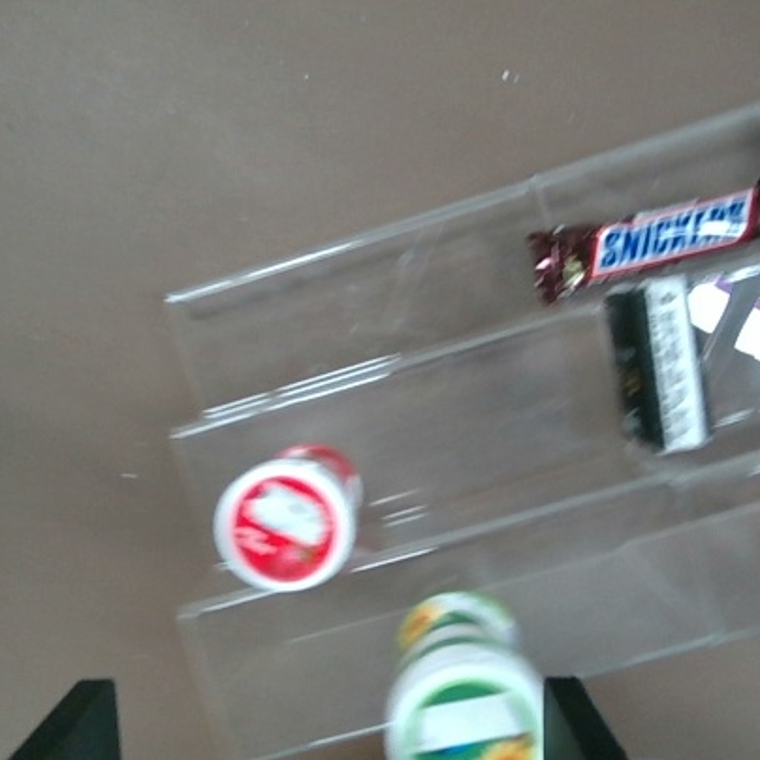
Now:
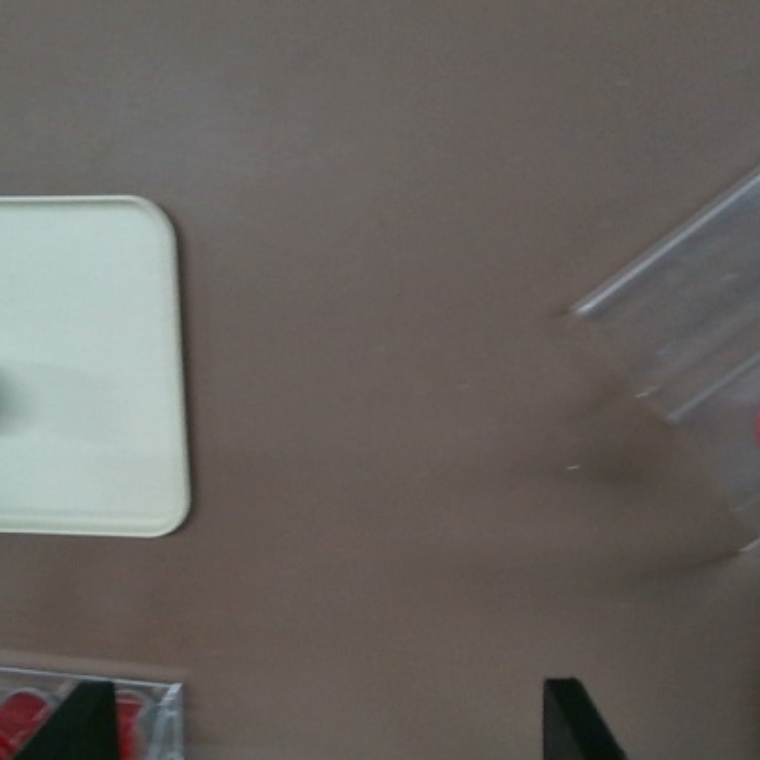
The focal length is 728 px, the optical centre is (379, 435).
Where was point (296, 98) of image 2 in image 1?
out of view
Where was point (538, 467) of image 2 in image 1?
[90, 460]
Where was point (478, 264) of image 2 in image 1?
[96, 208]
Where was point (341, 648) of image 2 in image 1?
out of view
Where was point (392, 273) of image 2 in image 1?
[1, 182]
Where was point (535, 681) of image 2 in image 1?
[12, 711]
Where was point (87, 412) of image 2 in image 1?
out of view
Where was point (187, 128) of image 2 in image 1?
out of view
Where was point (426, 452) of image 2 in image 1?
out of view
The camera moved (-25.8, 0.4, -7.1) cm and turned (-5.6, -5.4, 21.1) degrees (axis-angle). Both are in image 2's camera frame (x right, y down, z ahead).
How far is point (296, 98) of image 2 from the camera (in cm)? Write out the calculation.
In image 1: out of view, so can't triangulate
Depth ≈ 51.8 cm
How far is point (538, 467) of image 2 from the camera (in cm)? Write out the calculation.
In image 1: (90, 460)
Lens distortion: small
Without the rotation = (90, 460) rotated by (5.6, 5.4, -21.1) degrees = (181, 477)
Disparity in x = 181 − 538 = -357 px
Pixels from centre = 181 − 379 = -198 px
Depth = (focal length × move right − pixels from centre × move ahead) ÷ disparity = (728 × (-25.8) − (-198) × (-7.1)) ÷ (-357) = (-18782.4 − 1405.8) ÷ (-357) = -20188.2 ÷ (-357) = 56.5 cm
